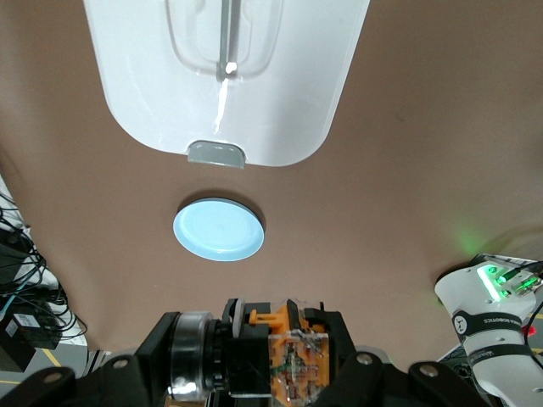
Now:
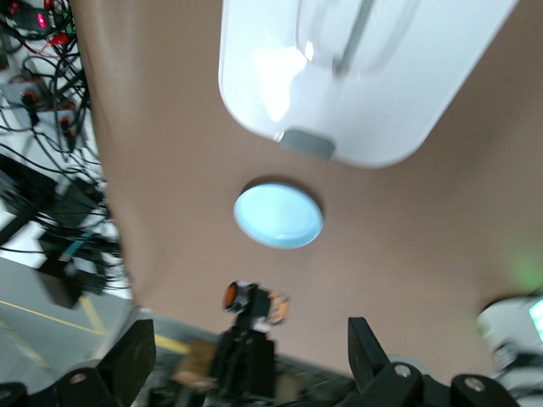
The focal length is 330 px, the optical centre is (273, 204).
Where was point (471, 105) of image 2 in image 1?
[376, 91]
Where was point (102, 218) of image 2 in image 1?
[36, 266]
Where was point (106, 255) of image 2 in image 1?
[50, 304]
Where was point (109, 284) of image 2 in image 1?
[62, 334]
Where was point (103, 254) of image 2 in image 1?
[47, 304]
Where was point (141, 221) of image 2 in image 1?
[79, 262]
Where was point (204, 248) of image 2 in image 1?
[153, 277]
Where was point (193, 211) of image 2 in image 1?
[132, 241]
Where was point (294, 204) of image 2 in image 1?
[233, 215]
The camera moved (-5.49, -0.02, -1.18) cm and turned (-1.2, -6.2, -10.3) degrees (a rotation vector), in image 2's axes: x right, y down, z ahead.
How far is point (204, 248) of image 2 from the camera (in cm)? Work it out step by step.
In image 1: (153, 277)
Lens distortion: small
With the camera's turn undone = (153, 277) rotated by (1.2, 6.2, 10.3) degrees = (182, 249)
Disparity in x = 182 − 204 = -22 px
Pixels from centre = 182 − 273 = -91 px
Depth = (focal length × move right − pixels from centre × move ahead) ÷ disparity = (330 × (-5.49) − (-91) × (-1.18)) ÷ (-22) = (-1811.7 − 107.38) ÷ (-22) = -1919.08 ÷ (-22) = 87.2 cm
